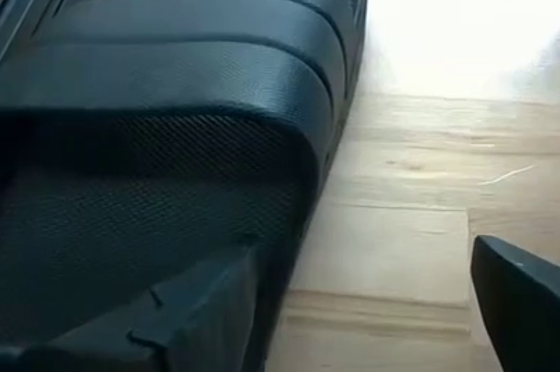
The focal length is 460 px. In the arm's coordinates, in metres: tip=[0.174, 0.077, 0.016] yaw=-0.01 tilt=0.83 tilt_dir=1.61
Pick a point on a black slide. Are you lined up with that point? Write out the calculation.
Black slide: at (146, 133)
Going straight down, the gripper lands at: (374, 293)
Offset right in the picture: about -0.055 m
Offset up in the picture: about 0.028 m
Picture right, in the arm's axes = (cos(yaw), sin(yaw)) = (cos(-0.01), sin(-0.01)) = (1.000, -0.010)
Picture up, in the arm's axes = (-sin(yaw), cos(yaw)) = (0.010, 1.000)
Move = offset right * picture right + offset up * picture up = -0.055 * (1.000, -0.010) + 0.028 * (0.010, 1.000) = (-0.055, 0.029) m
Goal = tip + move = (0.174, 0.077) + (-0.055, 0.029) = (0.119, 0.106) m
Length of the move = sqrt((-0.055)^2 + 0.029^2) = 0.062 m
Lined up (within 0.02 m)? 0.062 >= 0.02, so no
